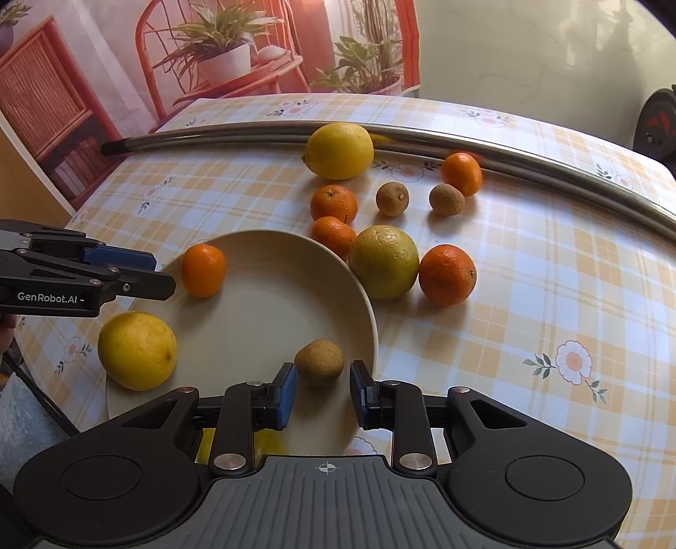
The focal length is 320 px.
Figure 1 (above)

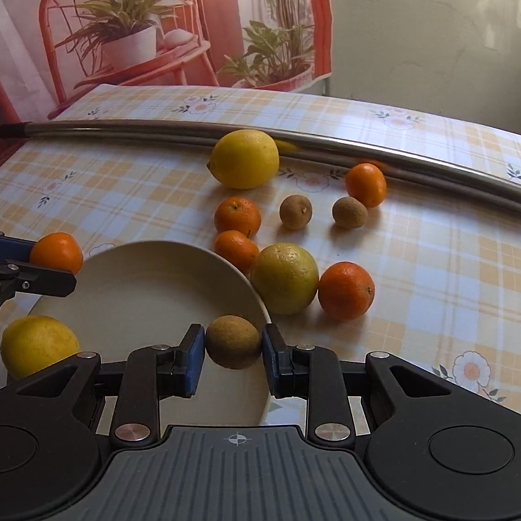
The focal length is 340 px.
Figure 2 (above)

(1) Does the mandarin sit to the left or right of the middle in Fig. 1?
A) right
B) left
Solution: B
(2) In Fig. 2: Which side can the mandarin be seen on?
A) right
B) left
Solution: A
